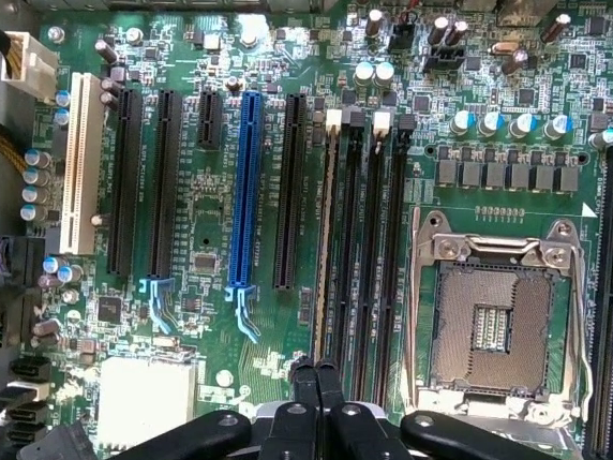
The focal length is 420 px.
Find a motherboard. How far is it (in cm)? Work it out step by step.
Pixel: (365, 183)
Edge pixels: (28, 223), (608, 229)
Size in pixels = sqrt((608 - 28)^2 + (229 - 223)^2) = 580 px
Real size ≈ 27.8 cm
Distance from the camera = focal length * real size / size in pixels = 420 * 27.8 / 580 = 20.1 cm
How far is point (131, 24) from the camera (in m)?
0.211
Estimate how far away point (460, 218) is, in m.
0.194
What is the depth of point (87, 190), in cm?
20.4
